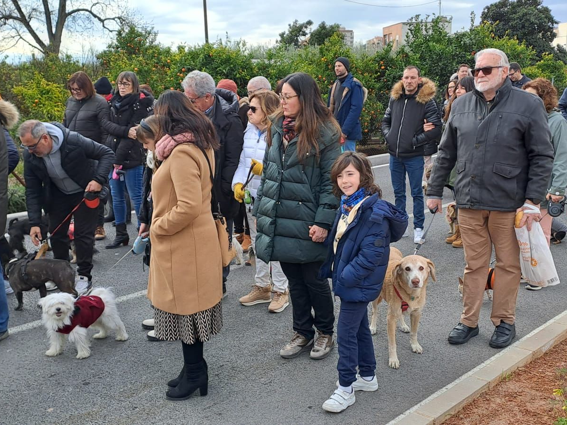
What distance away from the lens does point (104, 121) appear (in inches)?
297

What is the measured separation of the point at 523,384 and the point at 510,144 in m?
1.66

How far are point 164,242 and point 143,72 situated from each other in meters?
10.6

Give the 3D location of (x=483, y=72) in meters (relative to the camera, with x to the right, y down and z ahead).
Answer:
(1.43, -1.00, 4.42)

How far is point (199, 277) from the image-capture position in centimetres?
381

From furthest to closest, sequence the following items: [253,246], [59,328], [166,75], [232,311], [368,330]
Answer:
[166,75] → [253,246] → [232,311] → [59,328] → [368,330]

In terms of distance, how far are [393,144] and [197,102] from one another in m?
2.84

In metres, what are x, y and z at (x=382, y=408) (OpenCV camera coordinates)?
(0.63, 1.23, 3.89)

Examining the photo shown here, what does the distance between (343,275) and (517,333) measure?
6.75 ft

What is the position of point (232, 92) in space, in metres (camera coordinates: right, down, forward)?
(-0.54, -1.26, 6.56)

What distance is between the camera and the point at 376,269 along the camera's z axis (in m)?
3.72

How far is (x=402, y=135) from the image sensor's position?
7390 millimetres

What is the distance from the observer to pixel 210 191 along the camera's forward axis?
3.94 metres

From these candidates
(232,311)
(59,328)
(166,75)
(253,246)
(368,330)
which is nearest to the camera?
(368,330)

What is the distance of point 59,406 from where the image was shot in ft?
13.4

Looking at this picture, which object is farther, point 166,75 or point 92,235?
point 166,75

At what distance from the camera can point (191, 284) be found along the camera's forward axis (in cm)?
379

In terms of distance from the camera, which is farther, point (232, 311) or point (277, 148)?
point (232, 311)

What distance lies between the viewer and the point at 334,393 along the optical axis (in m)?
3.91

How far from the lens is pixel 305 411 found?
390cm

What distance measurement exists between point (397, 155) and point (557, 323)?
3.21 meters

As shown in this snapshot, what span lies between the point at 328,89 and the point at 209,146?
37.0 ft
